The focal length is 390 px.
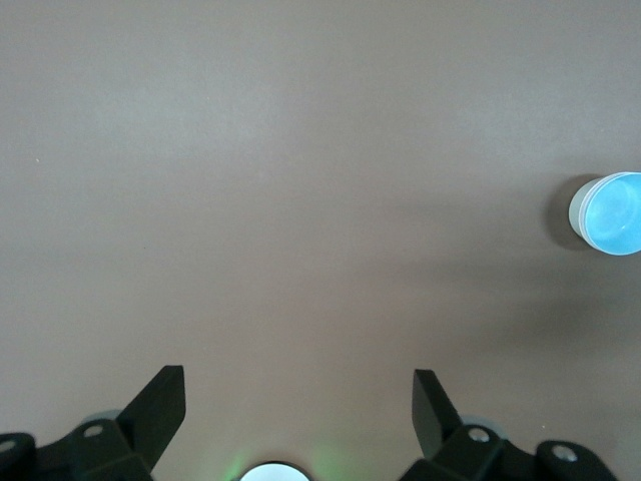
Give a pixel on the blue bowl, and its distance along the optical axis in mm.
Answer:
(610, 212), 562 mm

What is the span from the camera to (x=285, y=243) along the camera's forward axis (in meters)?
0.62

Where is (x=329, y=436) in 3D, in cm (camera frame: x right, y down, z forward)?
(1.0, 34.2, 69.0)

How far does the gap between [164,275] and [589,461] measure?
629mm

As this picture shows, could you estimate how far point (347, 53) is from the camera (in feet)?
1.84

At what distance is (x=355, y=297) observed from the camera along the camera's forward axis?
637 millimetres

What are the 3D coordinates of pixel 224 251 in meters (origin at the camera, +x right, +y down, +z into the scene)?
(-0.158, 0.010, 0.623)

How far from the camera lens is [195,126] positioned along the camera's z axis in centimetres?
58.4

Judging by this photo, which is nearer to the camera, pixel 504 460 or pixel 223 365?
pixel 504 460

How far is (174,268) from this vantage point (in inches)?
24.76

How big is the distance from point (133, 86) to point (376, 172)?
1.262ft

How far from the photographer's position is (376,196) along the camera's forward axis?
0.60 metres

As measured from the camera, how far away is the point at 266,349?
65.7 cm

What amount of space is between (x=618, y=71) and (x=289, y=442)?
794 mm

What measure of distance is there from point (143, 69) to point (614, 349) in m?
0.87

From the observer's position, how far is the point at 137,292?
2.093ft

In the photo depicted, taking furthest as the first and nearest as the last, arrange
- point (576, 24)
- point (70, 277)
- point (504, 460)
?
point (70, 277)
point (576, 24)
point (504, 460)

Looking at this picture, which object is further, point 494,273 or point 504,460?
point 494,273
